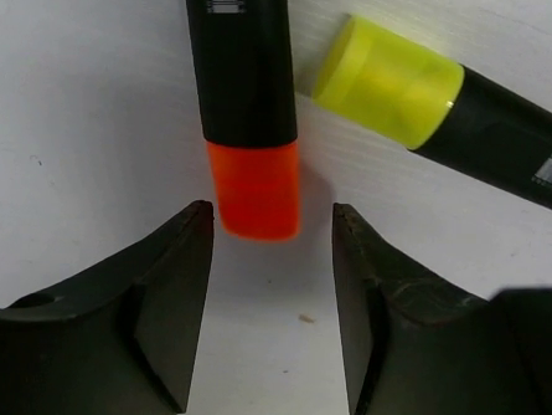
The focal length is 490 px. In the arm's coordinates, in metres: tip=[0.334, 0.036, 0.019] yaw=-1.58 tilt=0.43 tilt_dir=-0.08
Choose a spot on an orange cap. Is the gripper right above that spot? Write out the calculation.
Orange cap: at (257, 179)
Going straight down, the gripper lands at: (270, 213)
Offset right in the picture ≈ -0.003 m
Offset up in the picture ≈ 0.016 m
Picture right, in the arm's axes = (cos(yaw), sin(yaw)) = (cos(-1.58), sin(-1.58)) = (-0.009, -1.000)
Picture up, in the arm's axes = (-sin(yaw), cos(yaw)) = (1.000, -0.009)
Move = offset right × picture right + offset up × picture up = -0.003 × (-0.009, -1.000) + 0.016 × (1.000, -0.009) = (0.016, 0.003) m
Goal = tip + move = (0.334, 0.036) + (0.016, 0.003) = (0.350, 0.039) m
Distance to move = √(0.016² + 0.003²) = 0.016 m
Lined up (within 0.02 m)? 0.016 < 0.02, so yes
